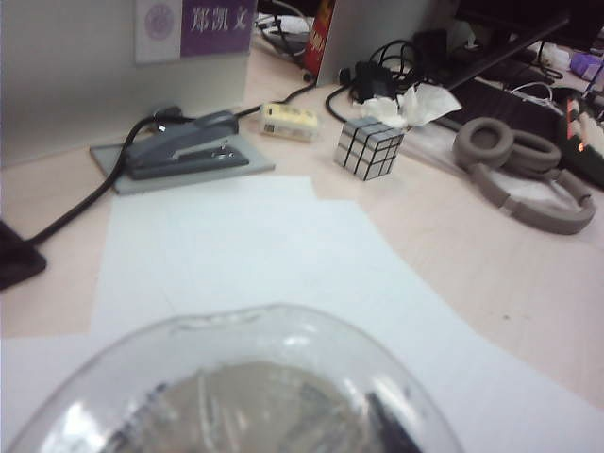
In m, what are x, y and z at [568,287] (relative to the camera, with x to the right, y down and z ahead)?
(0.276, 0.064, 0.459)

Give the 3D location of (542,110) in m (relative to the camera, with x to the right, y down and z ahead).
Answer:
(0.487, -0.245, 0.903)

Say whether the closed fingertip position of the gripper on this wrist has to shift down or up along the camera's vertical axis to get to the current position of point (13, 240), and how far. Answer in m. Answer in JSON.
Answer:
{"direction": "up", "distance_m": 0.028}

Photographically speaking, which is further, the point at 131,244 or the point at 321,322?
the point at 131,244

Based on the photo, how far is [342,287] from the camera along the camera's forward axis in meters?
0.379

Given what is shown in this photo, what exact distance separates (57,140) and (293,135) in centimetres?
28.2

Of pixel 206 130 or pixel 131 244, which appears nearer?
pixel 131 244

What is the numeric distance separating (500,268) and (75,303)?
1.313 feet

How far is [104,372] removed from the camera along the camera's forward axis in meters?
0.271

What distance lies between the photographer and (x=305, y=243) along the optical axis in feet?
1.370

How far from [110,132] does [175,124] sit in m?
0.077

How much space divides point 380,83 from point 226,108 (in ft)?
1.069

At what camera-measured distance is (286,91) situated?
739 millimetres

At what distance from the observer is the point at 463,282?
1.397 ft

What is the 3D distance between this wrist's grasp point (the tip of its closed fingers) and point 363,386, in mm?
223

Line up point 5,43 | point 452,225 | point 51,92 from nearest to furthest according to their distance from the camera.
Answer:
point 5,43 → point 51,92 → point 452,225

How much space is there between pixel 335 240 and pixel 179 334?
0.612ft

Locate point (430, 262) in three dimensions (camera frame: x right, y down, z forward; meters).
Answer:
(0.123, 0.036, 0.438)

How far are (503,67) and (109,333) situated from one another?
1279 mm

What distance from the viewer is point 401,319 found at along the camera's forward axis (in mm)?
364

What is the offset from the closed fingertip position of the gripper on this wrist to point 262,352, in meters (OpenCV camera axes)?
(-0.024, 0.049, 0.204)

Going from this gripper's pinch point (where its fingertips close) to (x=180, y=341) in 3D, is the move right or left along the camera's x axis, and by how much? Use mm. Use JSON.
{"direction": "left", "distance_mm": 81}

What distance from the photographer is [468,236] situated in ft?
1.627

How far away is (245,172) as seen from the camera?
1.625 ft

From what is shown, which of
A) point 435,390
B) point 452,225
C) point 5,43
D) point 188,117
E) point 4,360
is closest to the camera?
point 4,360

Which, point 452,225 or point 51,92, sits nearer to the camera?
point 51,92

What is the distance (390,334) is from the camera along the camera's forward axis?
1.138 feet
